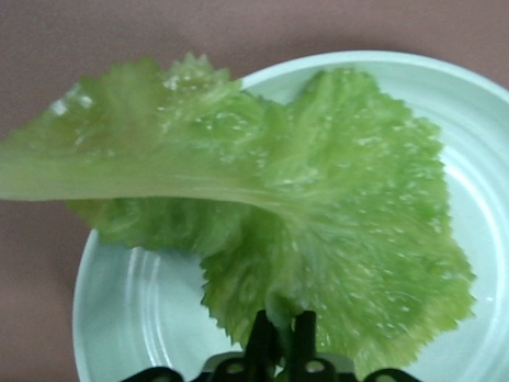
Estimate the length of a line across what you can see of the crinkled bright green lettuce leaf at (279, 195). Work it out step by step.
Real span ≈ 16.1 cm
Endpoints: (76, 85), (472, 300)
Span in the image = sqrt((472 - 76)^2 + (300 - 85)^2) = 451 px
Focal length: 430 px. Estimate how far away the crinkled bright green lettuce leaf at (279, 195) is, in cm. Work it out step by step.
Distance from the camera = focal length * real span / span in the image = 430 * 16.1 / 451 = 15.4 cm
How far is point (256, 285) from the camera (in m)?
0.149
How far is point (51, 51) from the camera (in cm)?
14.8
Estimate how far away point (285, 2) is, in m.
0.156
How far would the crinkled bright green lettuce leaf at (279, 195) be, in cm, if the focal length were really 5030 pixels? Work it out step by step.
Distance from the camera = focal length * real span / span in the image = 5030 * 16.1 / 451 = 179.6 cm
